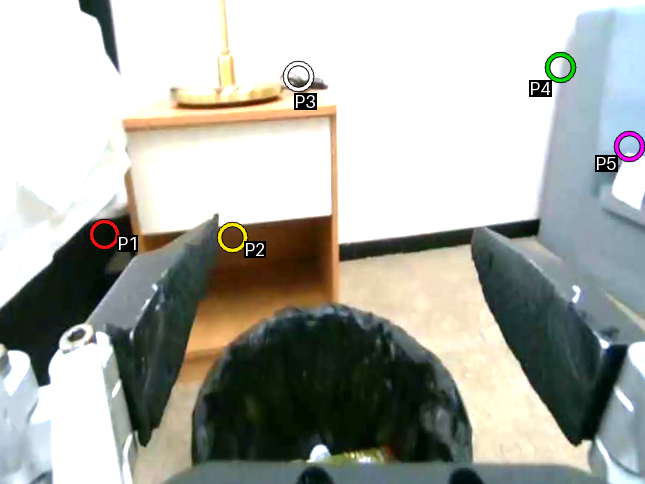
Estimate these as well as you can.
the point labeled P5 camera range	102.0 cm
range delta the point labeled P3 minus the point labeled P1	21.1 cm
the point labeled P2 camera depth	98.0 cm
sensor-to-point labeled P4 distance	111.5 cm
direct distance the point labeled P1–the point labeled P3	54.4 cm
